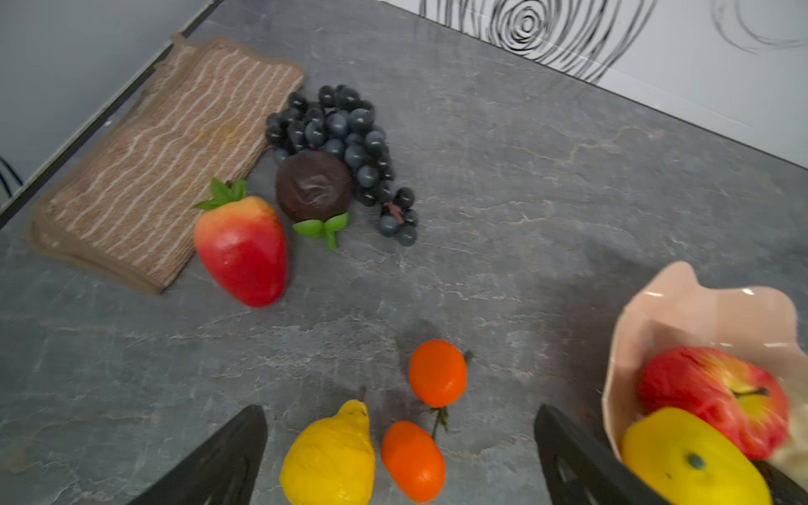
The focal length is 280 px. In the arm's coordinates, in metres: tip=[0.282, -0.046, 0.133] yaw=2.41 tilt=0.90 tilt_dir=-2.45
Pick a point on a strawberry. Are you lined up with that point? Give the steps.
Strawberry: pixel (243, 249)
Going straight down, the gripper lands at: (367, 405)
Offset right in the picture ≈ -0.091 m
Offset up in the picture ≈ 0.091 m
Picture right, in the arm's axes = (cos(yaw), sin(yaw)) = (cos(2.41), sin(2.41)) = (-0.744, 0.668)
Picture up, in the arm's axes = (-sin(yaw), cos(yaw)) = (-0.668, -0.744)
Move = offset right × picture right + offset up × picture up = -0.091 × (-0.744, 0.668) + 0.091 × (-0.668, -0.744) = (0.007, -0.128) m
Goal = tip + move = (0.282, -0.046) + (0.007, -0.128) = (0.289, -0.174) m
Distance to move = √(0.007² + (-0.128)²) = 0.128 m
Lined up (within 0.02 m)? 0.128 ≥ 0.02, so no
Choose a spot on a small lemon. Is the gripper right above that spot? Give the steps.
Small lemon: pixel (329, 455)
Going straight down, the gripper lands at: (367, 405)
Offset right in the picture ≈ -0.023 m
Offset up in the picture ≈ -0.022 m
Picture right, in the arm's axes = (cos(yaw), sin(yaw)) = (cos(2.41), sin(2.41)) = (-0.744, 0.668)
Picture up, in the arm's axes = (-sin(yaw), cos(yaw)) = (-0.668, -0.744)
Move = offset right × picture right + offset up × picture up = -0.023 × (-0.744, 0.668) + (-0.022) × (-0.668, -0.744) = (0.032, 0.001) m
Goal = tip + move = (0.282, -0.046) + (0.032, 0.001) = (0.314, -0.045) m
Distance to move = √(0.032² + 0.001²) = 0.032 m
Lined up (within 0.02 m)? 0.032 ≥ 0.02, so no
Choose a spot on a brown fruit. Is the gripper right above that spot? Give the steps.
Brown fruit: pixel (314, 186)
Going straight down, the gripper lands at: (367, 405)
Offset right in the picture ≈ -0.049 m
Offset up in the picture ≈ 0.139 m
Picture right, in the arm's axes = (cos(yaw), sin(yaw)) = (cos(2.41), sin(2.41)) = (-0.744, 0.668)
Picture up, in the arm's axes = (-sin(yaw), cos(yaw)) = (-0.668, -0.744)
Move = offset right × picture right + offset up × picture up = -0.049 × (-0.744, 0.668) + 0.139 × (-0.668, -0.744) = (-0.056, -0.136) m
Goal = tip + move = (0.282, -0.046) + (-0.056, -0.136) = (0.226, -0.182) m
Distance to move = √((-0.056)² + (-0.136)²) = 0.147 m
Lined up (within 0.02 m)? 0.147 ≥ 0.02, so no
